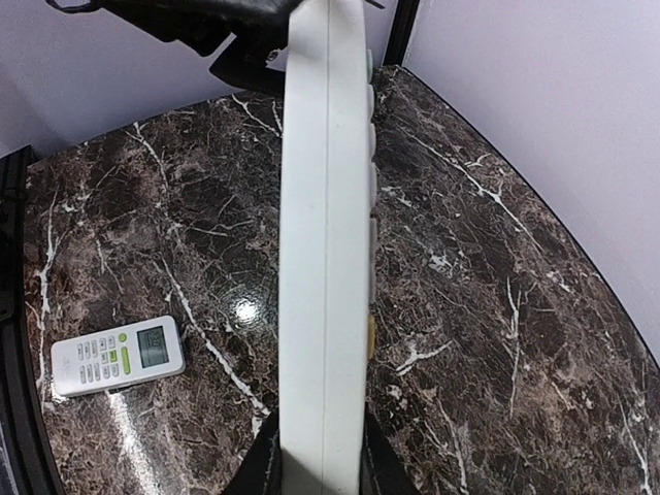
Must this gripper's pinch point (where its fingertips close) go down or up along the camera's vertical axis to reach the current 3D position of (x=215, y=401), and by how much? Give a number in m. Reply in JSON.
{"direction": "down", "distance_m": 0.084}

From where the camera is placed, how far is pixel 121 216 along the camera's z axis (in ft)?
1.24

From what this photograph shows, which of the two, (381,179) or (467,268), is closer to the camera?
(467,268)

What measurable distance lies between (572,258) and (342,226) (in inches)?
19.80

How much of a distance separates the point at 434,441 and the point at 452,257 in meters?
0.21

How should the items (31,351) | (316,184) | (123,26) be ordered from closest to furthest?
(316,184) < (31,351) < (123,26)

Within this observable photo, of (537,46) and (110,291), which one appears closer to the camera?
(110,291)

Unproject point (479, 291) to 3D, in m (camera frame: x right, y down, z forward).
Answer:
(0.183, 0.049, 0.377)

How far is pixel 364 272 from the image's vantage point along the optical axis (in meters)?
0.07

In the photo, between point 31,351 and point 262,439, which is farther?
point 31,351

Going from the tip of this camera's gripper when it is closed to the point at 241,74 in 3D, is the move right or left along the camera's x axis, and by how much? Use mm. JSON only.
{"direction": "left", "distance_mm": 35}

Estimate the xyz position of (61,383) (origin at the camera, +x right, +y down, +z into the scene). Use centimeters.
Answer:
(-24.2, 12.6, 25.2)

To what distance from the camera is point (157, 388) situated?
283 mm

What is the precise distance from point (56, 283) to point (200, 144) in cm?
26.1

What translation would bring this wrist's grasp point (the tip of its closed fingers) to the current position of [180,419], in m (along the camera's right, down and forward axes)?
(-0.123, 0.099, 0.178)

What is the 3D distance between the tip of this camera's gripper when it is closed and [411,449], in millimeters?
242

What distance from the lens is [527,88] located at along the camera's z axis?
1.477 feet

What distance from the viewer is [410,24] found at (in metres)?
0.59

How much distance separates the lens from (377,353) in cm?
32.8

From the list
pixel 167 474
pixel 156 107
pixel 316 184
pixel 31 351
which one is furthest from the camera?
pixel 156 107

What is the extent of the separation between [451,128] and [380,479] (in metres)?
0.58

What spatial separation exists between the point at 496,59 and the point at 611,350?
0.48 m

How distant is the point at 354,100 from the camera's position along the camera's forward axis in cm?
7.5

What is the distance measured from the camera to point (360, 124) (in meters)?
0.07

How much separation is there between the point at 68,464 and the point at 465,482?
14.62 inches

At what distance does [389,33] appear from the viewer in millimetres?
628

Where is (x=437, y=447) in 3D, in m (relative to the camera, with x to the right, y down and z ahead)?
(0.110, 0.185, 0.281)
